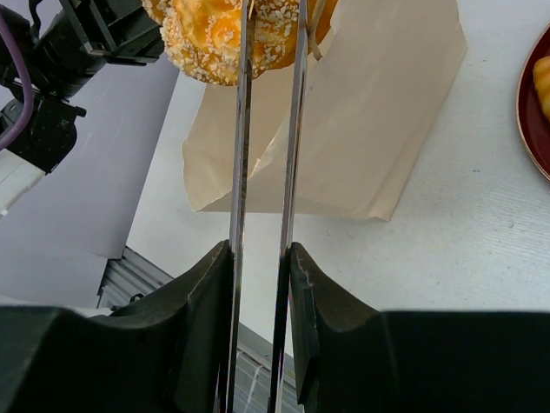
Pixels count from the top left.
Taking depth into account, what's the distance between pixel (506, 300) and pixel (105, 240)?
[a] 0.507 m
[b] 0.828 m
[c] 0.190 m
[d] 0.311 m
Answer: b
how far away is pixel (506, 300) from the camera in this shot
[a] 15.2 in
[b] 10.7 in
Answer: a
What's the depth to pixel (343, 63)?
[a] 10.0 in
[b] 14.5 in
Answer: a
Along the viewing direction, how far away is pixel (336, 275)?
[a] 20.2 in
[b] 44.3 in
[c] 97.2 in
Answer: a
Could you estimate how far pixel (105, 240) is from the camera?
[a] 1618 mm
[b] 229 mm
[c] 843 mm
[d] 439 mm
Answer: c
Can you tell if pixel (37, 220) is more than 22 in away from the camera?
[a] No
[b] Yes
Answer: b
